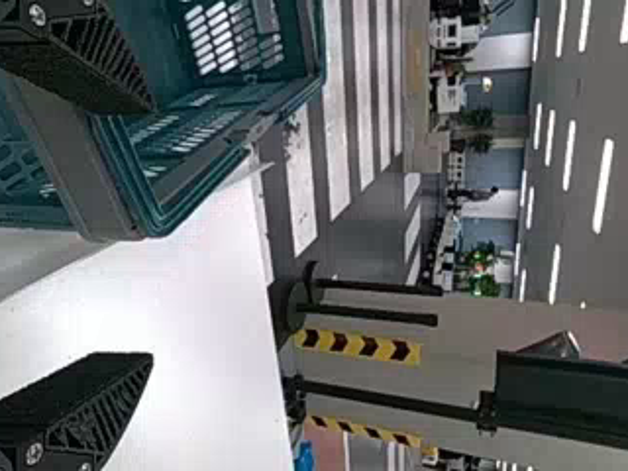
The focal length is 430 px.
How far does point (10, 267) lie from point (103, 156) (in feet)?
0.600

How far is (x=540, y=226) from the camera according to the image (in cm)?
1001.9

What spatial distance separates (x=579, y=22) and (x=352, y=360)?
793.4cm

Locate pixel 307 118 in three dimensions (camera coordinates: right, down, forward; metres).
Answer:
(-0.046, -0.769, 2.797)

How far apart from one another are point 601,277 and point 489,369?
410.5 cm

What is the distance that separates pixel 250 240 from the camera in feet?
2.034

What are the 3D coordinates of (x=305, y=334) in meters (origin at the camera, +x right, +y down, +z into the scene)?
(-0.058, 0.640, 2.754)

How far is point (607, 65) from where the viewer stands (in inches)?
225.13

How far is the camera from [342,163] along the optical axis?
3.594 meters

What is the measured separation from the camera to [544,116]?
34.411 feet

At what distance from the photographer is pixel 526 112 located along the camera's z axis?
1320.1 centimetres

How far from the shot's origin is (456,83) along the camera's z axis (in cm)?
857.9

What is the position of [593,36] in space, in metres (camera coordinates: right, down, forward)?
(4.263, -3.045, 6.433)

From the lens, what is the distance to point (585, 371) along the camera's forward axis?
5.083ft

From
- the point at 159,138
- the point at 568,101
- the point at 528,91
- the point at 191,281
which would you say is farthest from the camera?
the point at 528,91

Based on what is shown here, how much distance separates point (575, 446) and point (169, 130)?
278.6 centimetres

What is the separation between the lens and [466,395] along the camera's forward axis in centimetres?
245.4

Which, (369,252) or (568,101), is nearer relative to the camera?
(369,252)

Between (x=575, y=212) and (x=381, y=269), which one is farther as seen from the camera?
(x=575, y=212)

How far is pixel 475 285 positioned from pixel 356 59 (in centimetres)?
806.3

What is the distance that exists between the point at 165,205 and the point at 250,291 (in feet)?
1.376

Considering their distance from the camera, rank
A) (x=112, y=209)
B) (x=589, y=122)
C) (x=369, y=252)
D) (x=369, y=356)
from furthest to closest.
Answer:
1. (x=589, y=122)
2. (x=369, y=252)
3. (x=369, y=356)
4. (x=112, y=209)
